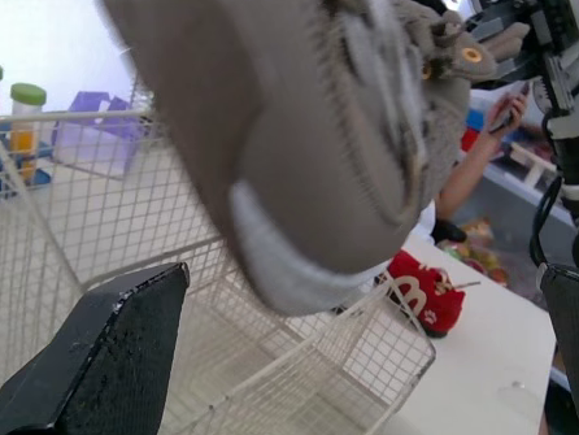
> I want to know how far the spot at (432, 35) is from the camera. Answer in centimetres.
The z-distance from the camera to the spot at (432, 35) is 21.2 cm.
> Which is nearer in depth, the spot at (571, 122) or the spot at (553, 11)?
Between the spot at (571, 122) and the spot at (553, 11), the one that comes first in depth is the spot at (553, 11).
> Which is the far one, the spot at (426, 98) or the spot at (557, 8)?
Comparing the spot at (426, 98) with the spot at (557, 8), the object at greater depth is the spot at (557, 8).
